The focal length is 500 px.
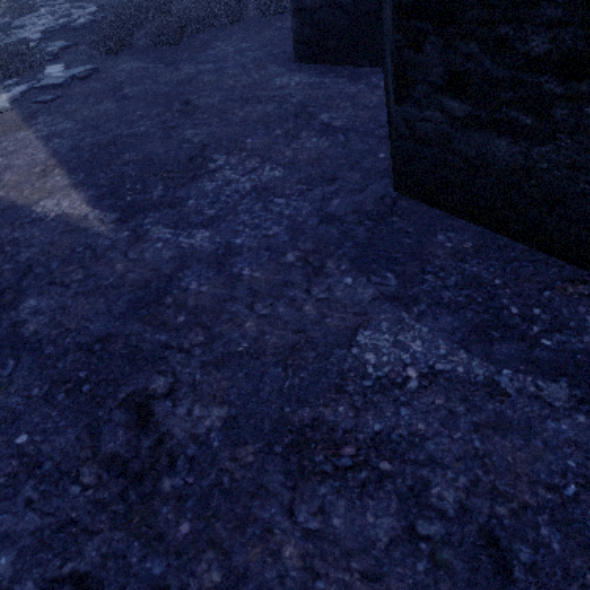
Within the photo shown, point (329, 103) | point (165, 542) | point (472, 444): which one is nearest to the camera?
point (165, 542)

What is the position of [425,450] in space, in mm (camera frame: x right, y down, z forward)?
(524, 633, 2075)

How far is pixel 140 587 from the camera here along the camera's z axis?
1771 mm

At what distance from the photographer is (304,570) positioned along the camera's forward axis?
1764 mm

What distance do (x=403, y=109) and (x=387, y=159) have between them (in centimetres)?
86

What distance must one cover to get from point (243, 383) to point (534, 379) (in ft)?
4.35

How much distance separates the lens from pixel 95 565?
6.06 ft

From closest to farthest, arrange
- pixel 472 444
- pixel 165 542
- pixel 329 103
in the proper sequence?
pixel 165 542 < pixel 472 444 < pixel 329 103

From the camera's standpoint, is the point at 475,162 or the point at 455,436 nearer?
the point at 455,436

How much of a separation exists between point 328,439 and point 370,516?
1.22 feet

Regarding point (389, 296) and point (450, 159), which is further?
point (450, 159)

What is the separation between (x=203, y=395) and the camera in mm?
2435

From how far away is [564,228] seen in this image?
2794mm

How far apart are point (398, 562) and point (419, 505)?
8.9 inches

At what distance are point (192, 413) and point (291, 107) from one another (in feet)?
13.2

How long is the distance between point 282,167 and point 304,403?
2.54 m

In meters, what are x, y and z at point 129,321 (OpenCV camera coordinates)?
(-0.99, 0.16, 2.94)

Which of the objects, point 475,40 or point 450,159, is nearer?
point 475,40

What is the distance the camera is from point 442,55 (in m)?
2.88

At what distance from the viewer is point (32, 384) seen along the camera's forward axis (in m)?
2.63

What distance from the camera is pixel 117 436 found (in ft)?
7.55

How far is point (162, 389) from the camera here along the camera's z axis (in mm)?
2497

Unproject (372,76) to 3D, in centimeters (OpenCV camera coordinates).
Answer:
(87, -251, 587)
